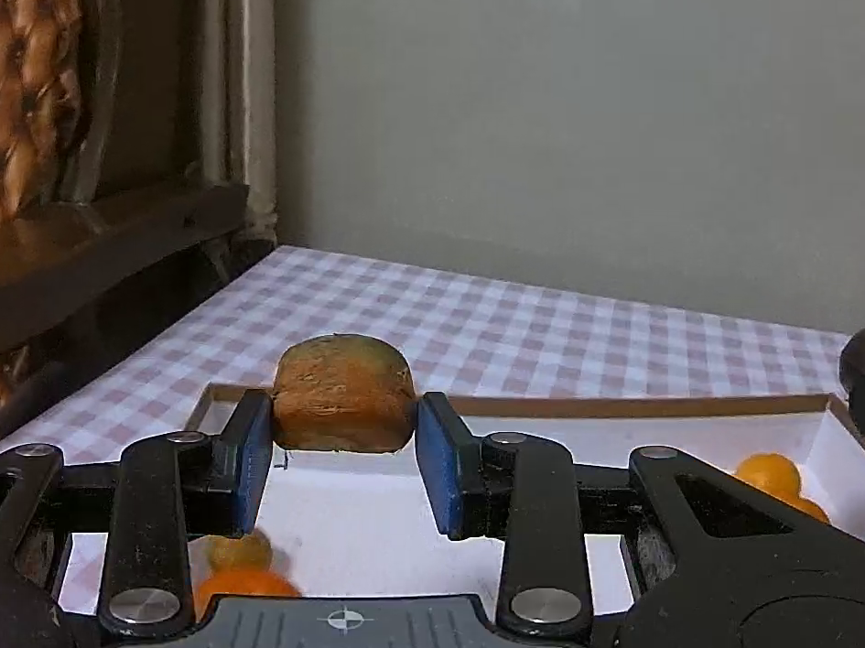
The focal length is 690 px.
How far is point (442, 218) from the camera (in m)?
0.616
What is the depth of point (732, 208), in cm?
50.1
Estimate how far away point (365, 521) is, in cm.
28.3
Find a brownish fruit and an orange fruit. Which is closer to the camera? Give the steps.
Brownish fruit: pixel (343, 389), depth ≈ 14.0 cm
Orange fruit: pixel (770, 472), depth ≈ 25.7 cm
Depths: 14.0 < 25.7
Answer: brownish fruit
